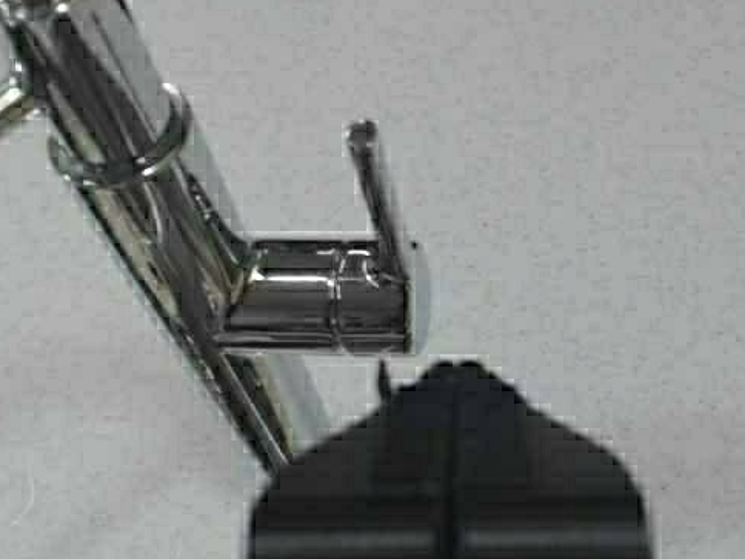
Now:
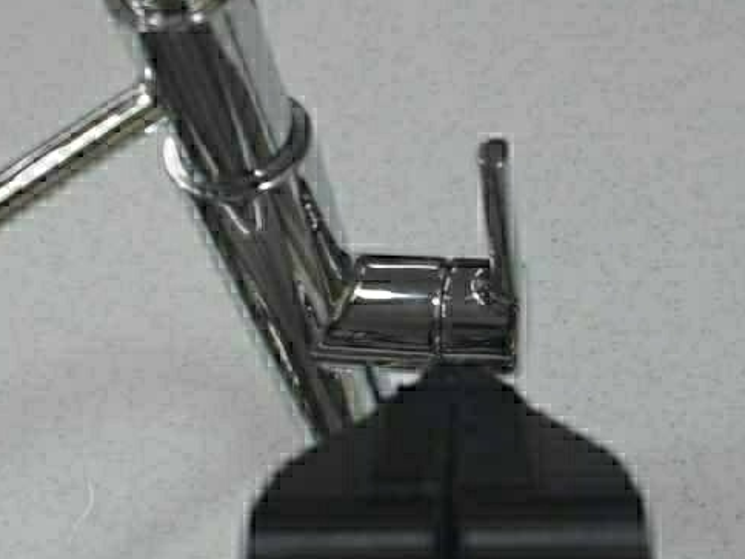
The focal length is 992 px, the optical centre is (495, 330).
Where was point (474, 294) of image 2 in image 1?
[366, 276]
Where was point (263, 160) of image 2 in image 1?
[143, 148]
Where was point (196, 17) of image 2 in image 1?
[61, 8]
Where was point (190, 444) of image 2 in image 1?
[127, 436]
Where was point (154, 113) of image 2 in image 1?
[30, 102]
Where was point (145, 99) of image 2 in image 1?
[19, 91]
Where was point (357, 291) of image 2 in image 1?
[254, 276]
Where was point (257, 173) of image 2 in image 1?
[140, 160]
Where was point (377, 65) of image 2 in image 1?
[310, 57]
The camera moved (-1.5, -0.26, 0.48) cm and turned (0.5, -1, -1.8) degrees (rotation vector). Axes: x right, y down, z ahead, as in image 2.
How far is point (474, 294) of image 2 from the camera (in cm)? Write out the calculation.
In image 1: (366, 276)
Lens distortion: small
With the camera's turn undone = (366, 276) rotated by (-0.5, 1, 1.8) degrees = (385, 281)
Shift in x = 385 - 474 = -89 px
Pixels from centre = 385 - 495 = -110 px
Depth = (focal length * move right - pixels from centre * move ahead) / shift = (992 * (-1.5) - (-110) * 0.48) / (-89) = (-1488 - (-52.8)) / (-89) = -1435.2 / (-89) = 16.1 cm
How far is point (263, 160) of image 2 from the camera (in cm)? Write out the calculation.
In image 1: (143, 148)
Lens distortion: small
With the camera's turn undone = (143, 148) rotated by (-0.5, 1, 1.8) degrees = (169, 147)
Shift in x = 169 - 263 = -94 px
Pixels from centre = 169 - 495 = -326 px
Depth = (focal length * move right - pixels from centre * move ahead) / shift = (992 * (-1.5) - (-326) * 0.48) / (-94) = (-1488 - (-156.48)) / (-94) = -1331.52 / (-94) = 14.2 cm
